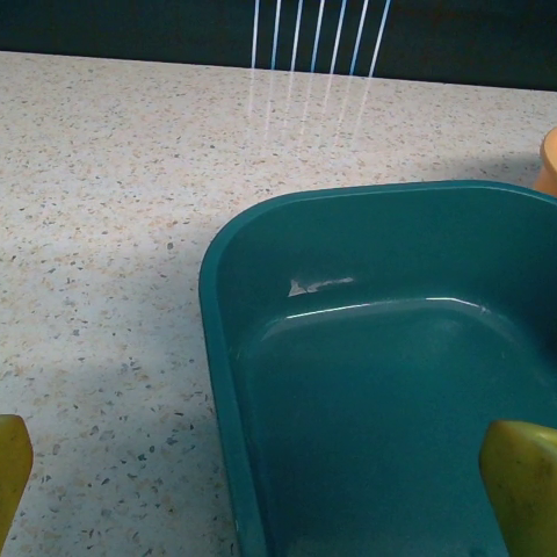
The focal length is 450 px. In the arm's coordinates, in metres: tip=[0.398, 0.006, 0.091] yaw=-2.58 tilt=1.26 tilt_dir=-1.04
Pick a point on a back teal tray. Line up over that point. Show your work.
Back teal tray: at (388, 319)
Going straight down, the gripper lands at: (249, 468)
Gap right in the image ≈ 0.070 m
Gap up in the image ≈ 0.096 m
Image right, in the arm's axes = (cos(yaw), sin(yaw)) = (cos(-2.58), sin(-2.58)) = (-0.846, -0.533)
Image up, in the arm's axes = (-sin(yaw), cos(yaw)) = (0.533, -0.846)
Move = gap right · image right + gap up · image up = 0.070 · (-0.846, -0.533) + 0.096 · (0.533, -0.846) = (-0.008, -0.119) m
Goal = tip + move = (0.398, 0.006) + (-0.008, -0.119) = (0.390, -0.113) m
Distance to move = √((-0.008)² + (-0.119)²) = 0.119 m
Lined up before the move (within 0.02 m)? 0.119 ≥ 0.02, so no
